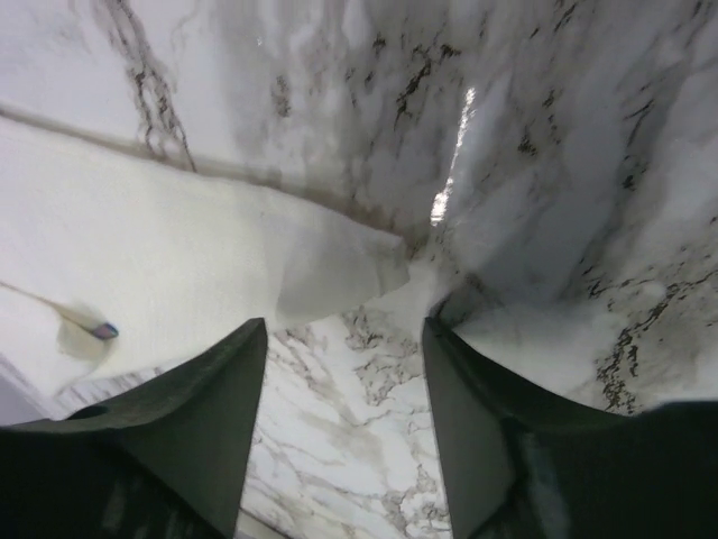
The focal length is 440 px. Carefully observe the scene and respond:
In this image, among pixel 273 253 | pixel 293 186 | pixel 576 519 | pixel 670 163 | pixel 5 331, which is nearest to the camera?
pixel 576 519

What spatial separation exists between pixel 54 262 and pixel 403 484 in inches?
9.67

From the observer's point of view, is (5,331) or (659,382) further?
(5,331)

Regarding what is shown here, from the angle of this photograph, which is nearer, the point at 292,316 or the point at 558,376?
the point at 558,376

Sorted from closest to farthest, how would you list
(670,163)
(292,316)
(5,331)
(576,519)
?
1. (576,519)
2. (670,163)
3. (292,316)
4. (5,331)

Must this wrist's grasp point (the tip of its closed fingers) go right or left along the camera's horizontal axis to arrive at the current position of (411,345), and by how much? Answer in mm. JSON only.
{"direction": "right", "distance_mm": 24}

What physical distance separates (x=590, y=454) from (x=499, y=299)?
86mm

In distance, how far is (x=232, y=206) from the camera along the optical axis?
0.150 meters

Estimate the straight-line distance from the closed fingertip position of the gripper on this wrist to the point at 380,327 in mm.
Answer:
20

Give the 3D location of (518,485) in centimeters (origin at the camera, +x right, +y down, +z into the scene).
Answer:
(2.2, 3.0, 6.1)

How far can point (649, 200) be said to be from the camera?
0.093 metres

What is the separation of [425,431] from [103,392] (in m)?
0.382

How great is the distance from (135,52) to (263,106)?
0.043 m

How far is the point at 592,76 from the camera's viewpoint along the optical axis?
0.270 ft

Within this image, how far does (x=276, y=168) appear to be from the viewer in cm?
13.3

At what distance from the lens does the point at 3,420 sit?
752mm

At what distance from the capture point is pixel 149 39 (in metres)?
0.121

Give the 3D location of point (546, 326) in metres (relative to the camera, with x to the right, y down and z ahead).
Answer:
(0.054, 0.016, 0.129)

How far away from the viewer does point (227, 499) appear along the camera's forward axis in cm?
10.5

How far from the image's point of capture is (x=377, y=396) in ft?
0.659

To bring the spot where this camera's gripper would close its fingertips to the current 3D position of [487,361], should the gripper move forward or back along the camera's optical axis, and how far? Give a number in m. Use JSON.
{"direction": "back", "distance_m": 0.046}

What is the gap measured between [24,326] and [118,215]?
0.273 meters

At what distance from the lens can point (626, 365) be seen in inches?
4.95

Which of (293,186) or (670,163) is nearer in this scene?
(670,163)

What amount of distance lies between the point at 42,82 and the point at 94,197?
5.0cm

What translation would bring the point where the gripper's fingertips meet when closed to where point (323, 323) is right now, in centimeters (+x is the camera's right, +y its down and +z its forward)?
(-1.0, 0.1, 3.0)

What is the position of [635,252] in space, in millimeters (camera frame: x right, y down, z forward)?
(64, -5, 102)
